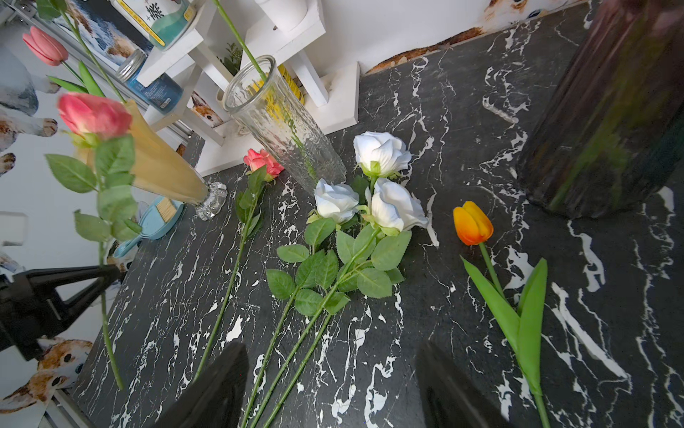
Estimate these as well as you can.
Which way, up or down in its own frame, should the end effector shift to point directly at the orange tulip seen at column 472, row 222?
Down
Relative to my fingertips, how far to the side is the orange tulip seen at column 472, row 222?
Right 149 millimetres
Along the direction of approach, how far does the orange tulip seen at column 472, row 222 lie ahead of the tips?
165 millimetres
